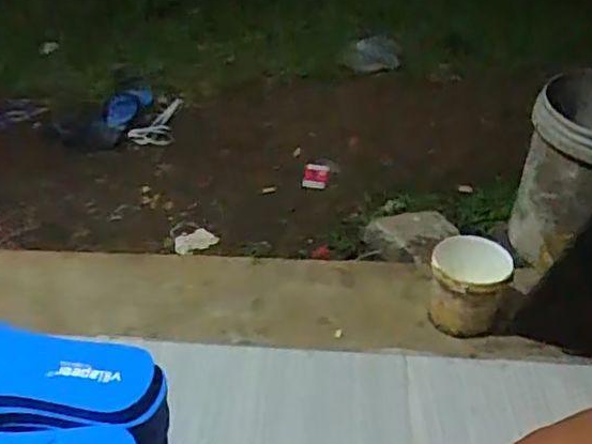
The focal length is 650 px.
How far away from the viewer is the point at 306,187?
1687mm

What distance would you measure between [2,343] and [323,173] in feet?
4.015

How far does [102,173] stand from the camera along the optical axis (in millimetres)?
1824

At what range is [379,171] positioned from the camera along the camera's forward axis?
179.9 centimetres

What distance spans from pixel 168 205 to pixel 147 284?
538 millimetres

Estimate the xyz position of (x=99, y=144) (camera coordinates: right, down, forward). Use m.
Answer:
(-0.548, -0.214, 1.842)

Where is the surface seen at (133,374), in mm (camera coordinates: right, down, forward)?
(-140, 132, 559)

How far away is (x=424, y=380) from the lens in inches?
32.34

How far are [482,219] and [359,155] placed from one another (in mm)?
402

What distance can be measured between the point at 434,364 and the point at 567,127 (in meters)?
0.661

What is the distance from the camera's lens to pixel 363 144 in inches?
70.94

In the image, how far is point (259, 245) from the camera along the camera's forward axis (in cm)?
152.5

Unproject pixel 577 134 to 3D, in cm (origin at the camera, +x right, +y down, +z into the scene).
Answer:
(54.6, -17.0, 125.4)

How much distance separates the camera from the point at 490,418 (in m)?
0.781

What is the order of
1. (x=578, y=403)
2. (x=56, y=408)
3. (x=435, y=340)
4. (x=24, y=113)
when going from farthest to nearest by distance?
(x=24, y=113), (x=435, y=340), (x=578, y=403), (x=56, y=408)

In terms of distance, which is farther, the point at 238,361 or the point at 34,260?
the point at 34,260

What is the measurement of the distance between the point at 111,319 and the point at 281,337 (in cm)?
29.2

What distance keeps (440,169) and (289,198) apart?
51.8 cm

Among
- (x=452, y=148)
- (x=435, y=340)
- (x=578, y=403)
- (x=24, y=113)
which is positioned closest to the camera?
(x=578, y=403)

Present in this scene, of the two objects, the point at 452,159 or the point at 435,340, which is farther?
the point at 452,159

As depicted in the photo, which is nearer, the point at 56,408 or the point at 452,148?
the point at 56,408

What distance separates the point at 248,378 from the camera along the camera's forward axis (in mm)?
827

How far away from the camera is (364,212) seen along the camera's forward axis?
63.72 inches
